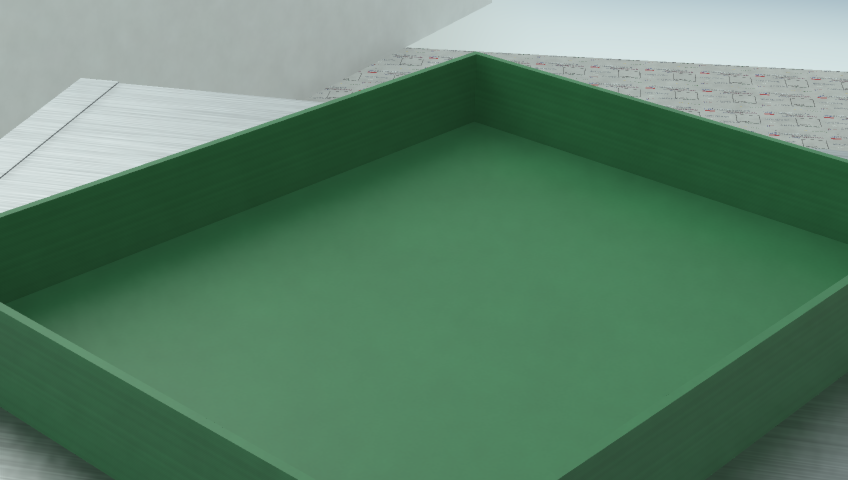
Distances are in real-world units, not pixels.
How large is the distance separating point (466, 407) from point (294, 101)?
224 mm

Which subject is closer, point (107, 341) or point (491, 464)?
point (491, 464)

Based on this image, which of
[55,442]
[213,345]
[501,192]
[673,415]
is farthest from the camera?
[501,192]

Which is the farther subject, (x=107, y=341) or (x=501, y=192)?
(x=501, y=192)

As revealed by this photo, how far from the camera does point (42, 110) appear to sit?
53.8 centimetres

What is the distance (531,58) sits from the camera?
5063mm

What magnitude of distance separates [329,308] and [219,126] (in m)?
0.148

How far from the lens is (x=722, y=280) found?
41.9 centimetres

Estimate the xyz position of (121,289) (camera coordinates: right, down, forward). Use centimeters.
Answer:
(-8.2, 1.3, 40.8)

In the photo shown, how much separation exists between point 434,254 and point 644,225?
2.63 inches

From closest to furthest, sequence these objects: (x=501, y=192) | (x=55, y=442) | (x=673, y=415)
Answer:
(x=673, y=415) → (x=55, y=442) → (x=501, y=192)

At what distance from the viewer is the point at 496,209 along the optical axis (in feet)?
1.510

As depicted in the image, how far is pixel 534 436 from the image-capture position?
34.5 centimetres

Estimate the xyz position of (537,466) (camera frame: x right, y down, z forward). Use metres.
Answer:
(0.025, 0.050, 0.334)

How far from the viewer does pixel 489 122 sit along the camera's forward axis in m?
0.524

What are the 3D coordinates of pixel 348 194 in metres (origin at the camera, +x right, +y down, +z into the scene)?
(-0.023, -0.014, 0.469)

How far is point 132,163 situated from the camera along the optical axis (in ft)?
1.628

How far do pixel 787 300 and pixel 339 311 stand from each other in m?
0.121

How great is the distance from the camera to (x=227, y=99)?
0.553 metres

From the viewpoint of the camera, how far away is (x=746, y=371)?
335 millimetres

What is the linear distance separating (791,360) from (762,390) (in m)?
0.013

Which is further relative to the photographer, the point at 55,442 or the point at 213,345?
the point at 213,345

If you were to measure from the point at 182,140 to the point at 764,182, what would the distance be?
0.195 m
